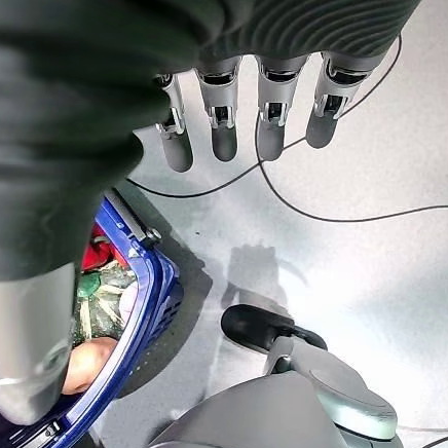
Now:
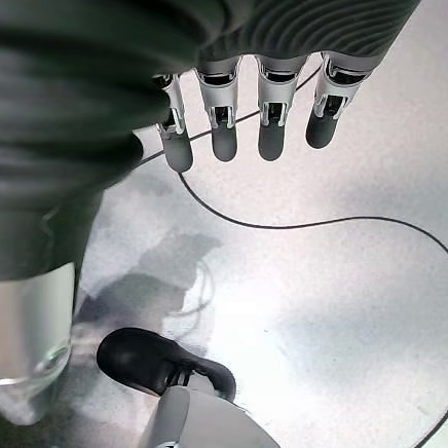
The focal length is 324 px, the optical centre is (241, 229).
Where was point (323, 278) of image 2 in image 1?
[400, 263]
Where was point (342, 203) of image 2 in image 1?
[416, 195]
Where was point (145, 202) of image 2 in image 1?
[244, 208]
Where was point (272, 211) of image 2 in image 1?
[350, 206]
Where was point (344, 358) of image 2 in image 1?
[424, 332]
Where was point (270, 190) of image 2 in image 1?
[347, 189]
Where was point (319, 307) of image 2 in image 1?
[397, 288]
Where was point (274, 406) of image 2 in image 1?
[360, 369]
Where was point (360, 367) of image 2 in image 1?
[440, 340]
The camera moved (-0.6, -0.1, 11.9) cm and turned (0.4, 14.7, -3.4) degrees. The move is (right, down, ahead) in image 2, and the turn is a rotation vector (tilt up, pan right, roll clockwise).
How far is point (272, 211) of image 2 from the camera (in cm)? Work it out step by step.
Same point in image 1: (350, 206)
Lens distortion: small
With the camera's turn undone = (350, 206) rotated by (-0.4, -14.7, 3.4) degrees = (264, 213)
Parallax in x = 264 − 272 = -8 px, too small to triangulate
Depth by eye ≈ 51.2 cm
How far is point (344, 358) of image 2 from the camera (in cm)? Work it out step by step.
Same point in image 1: (424, 332)
Lens distortion: small
With the camera's turn undone = (424, 332) rotated by (-0.4, -14.7, 3.4) degrees = (321, 332)
Parallax in y = 332 − 358 = -26 px
Pixels from centre = 332 − 229 = 103 px
Depth = (focal length × move down − pixels from centre × move ahead) ÷ parallax = (324 × (-0.1) − 103 × 11.9) ÷ (-26) = (-32.4 − 1225.7) ÷ (-26) = -1258.1 ÷ (-26) = 48.4 cm
